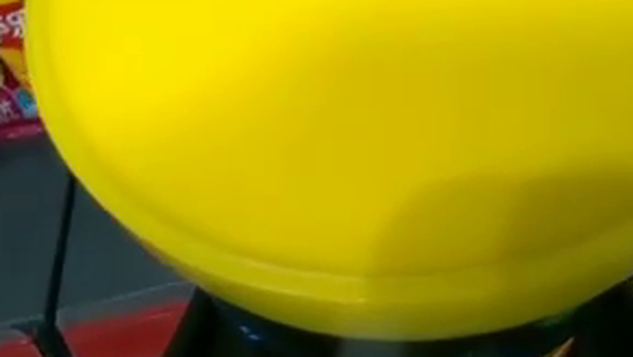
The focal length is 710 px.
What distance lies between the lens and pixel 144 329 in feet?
1.19

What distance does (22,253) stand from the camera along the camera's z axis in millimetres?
424

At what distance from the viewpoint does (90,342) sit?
0.37 meters

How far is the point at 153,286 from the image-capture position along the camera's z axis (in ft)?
1.22

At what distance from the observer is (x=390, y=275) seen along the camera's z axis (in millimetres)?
51

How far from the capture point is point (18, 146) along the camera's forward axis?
500mm

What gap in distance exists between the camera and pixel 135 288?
37.4 cm

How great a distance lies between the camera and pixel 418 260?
0.05 metres

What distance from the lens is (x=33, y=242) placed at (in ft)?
1.41
